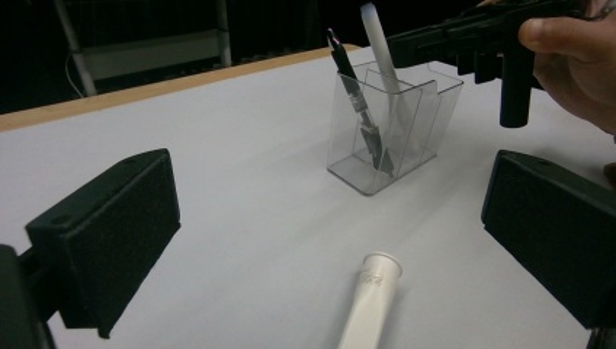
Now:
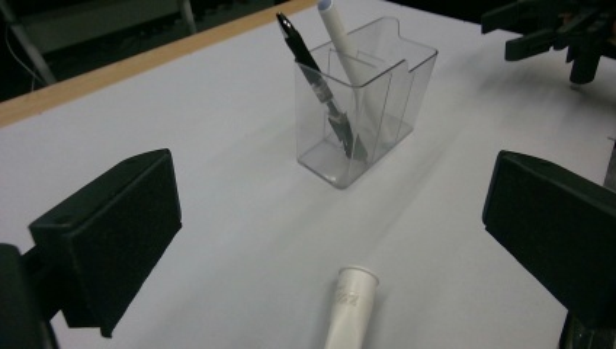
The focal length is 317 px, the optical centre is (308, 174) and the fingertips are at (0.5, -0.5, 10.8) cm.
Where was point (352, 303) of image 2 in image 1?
[377, 284]
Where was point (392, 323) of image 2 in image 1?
[414, 314]
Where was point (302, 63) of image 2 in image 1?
[344, 73]
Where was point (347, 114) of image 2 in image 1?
[379, 127]
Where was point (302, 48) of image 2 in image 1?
[346, 61]
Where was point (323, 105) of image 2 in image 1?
[357, 115]
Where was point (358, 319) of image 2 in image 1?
[382, 298]
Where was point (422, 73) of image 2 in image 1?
[448, 98]
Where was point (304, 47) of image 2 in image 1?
[347, 61]
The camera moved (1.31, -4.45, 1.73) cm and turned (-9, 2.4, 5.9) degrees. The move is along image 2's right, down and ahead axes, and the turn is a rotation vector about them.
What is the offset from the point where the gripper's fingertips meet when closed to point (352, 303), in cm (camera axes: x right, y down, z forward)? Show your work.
Match in image 1: (377, 284)
Lens distortion: small
With the camera's turn undone = (377, 284) rotated by (9, -2.4, -5.9) degrees = (369, 224)
Shift in y = 224 - 303 = -79 px
Pixels from centre = 224 - 174 = 50 px
Depth = (focal length × move down - pixels from centre × move ahead) / shift = (317 × (-4.45) - 50 × 1.73) / (-79) = (-1410.65 - 86.5) / (-79) = -1497.15 / (-79) = 19.0 cm
Right of the camera = (x - centre x) × depth / focal length = (352 - 308) × 19.0 / 317 = 2.6 cm
Down from the camera = (y - centre y) × depth / focal length = (303 - 174) × 19.0 / 317 = 7.7 cm
Offset = (right, down, depth) - fingertips = (2.6, 7.7, 19.0) - (0.5, -0.5, 10.8) = (2.1, 8.2, 8.2) cm
Would closing now pinch that exact spot? no
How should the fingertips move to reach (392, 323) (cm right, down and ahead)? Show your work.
Match in image 1: (414, 314)
Lens distortion: small
With the camera's turn undone = (414, 314) rotated by (9, -2.4, -5.9) degrees = (405, 247)
Shift in y = 247 - 323 = -76 px
Pixels from centre = 247 - 174 = 73 px
Depth = (focal length × move down - pixels from centre × move ahead) / shift = (317 × (-4.45) - 73 × 1.73) / (-76) = (-1410.65 - 126.29) / (-76) = -1536.94 / (-76) = 20.2 cm
Right of the camera = (x - centre x) × depth / focal length = (392 - 308) × 20.2 / 317 = 5.4 cm
Down from the camera = (y - centre y) × depth / focal length = (323 - 174) × 20.2 / 317 = 9.5 cm
Offset = (right, down, depth) - fingertips = (5.4, 9.5, 20.2) - (0.5, -0.5, 10.8) = (4.9, 10.0, 9.4) cm
Would closing now pinch that exact spot? no
